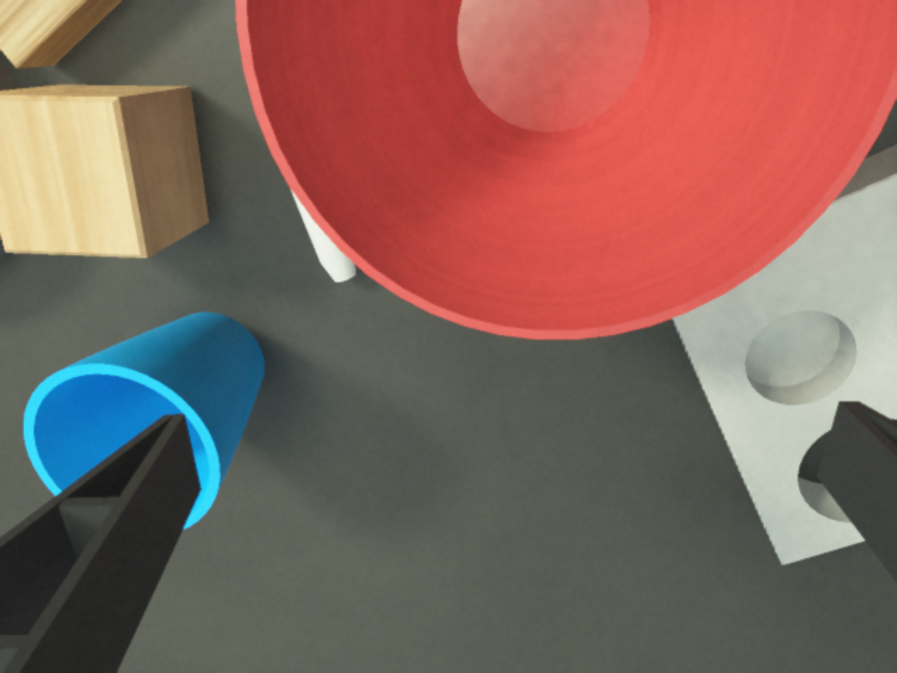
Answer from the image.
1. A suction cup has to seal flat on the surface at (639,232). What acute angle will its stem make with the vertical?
62 degrees.
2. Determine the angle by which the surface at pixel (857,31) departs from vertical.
23 degrees.
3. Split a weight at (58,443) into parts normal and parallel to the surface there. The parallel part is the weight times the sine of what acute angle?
83 degrees.
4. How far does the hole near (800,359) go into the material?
0.01 m.
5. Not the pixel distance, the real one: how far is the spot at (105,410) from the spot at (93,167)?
0.08 m.
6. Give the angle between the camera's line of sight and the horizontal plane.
65 degrees.
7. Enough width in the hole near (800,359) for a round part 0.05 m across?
No.
